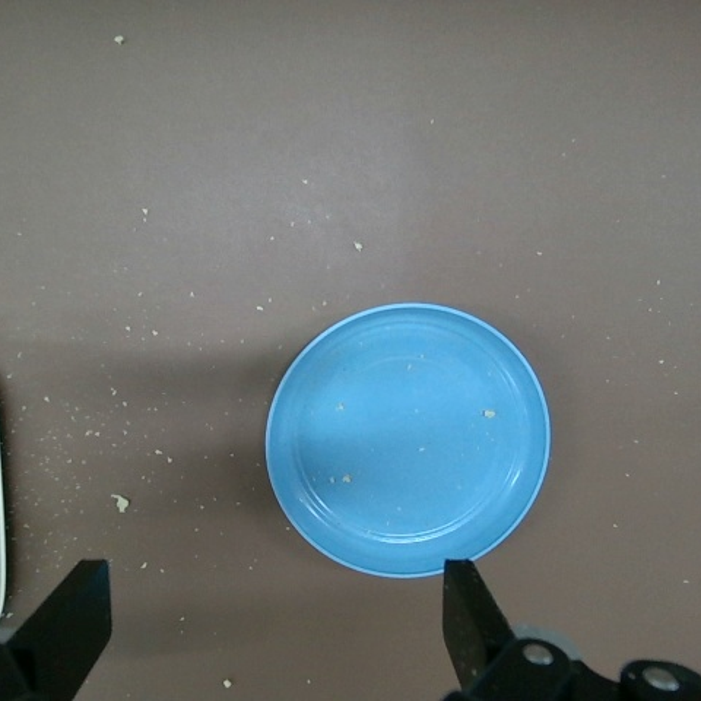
lateral correction for the blue plate seen at (408, 422) - Right 7.8 centimeters.
the blue plate seen at (408, 422) depth value - 41.1 centimeters.
